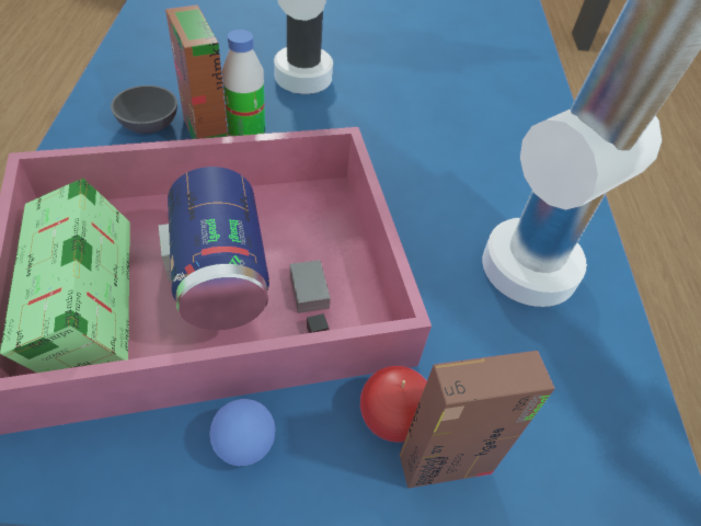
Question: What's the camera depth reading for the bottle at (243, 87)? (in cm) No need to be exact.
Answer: 72

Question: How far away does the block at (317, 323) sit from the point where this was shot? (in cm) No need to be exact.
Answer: 60

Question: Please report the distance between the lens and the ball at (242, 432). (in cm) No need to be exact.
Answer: 49

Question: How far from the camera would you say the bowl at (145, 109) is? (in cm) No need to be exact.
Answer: 83

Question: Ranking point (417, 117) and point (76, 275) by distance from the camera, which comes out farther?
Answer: point (417, 117)

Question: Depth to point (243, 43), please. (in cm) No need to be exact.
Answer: 69

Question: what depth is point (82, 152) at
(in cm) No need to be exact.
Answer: 66

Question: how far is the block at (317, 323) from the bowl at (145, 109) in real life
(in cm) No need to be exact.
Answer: 44

